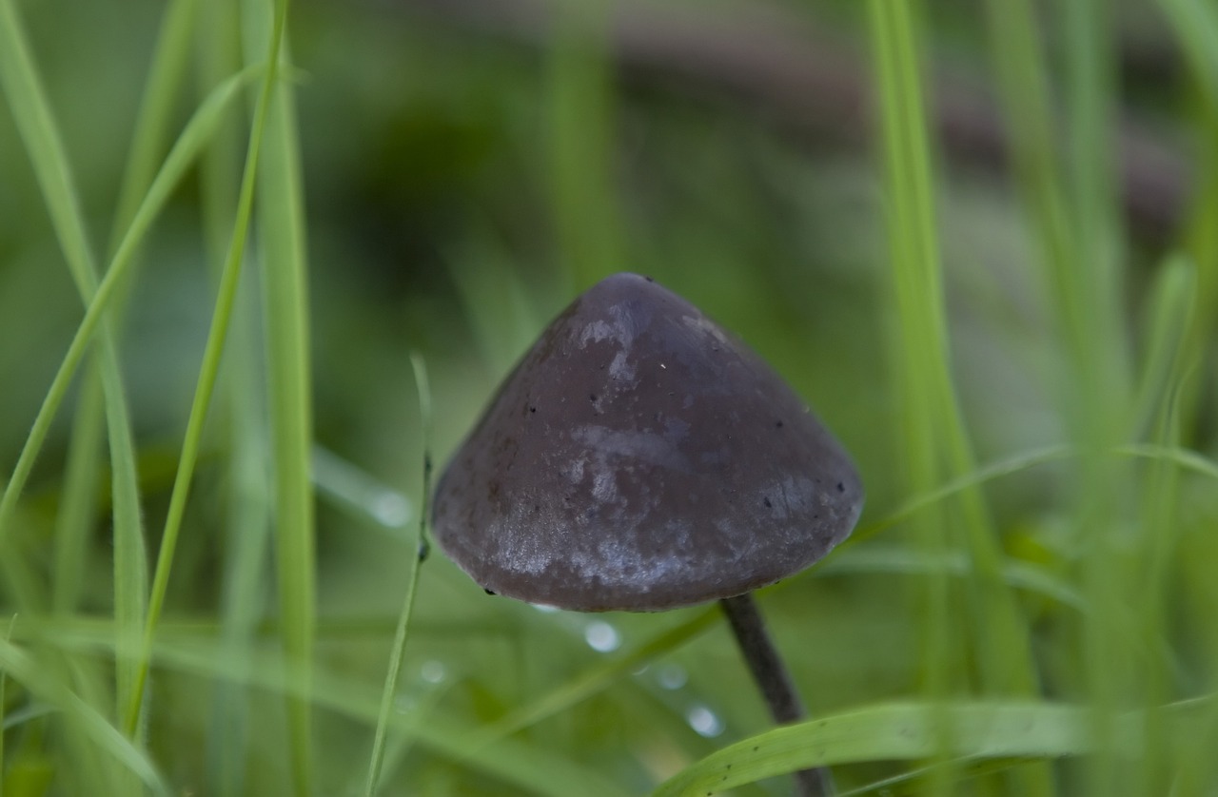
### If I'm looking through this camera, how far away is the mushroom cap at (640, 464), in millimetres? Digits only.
113

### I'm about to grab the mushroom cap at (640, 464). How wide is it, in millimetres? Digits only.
28

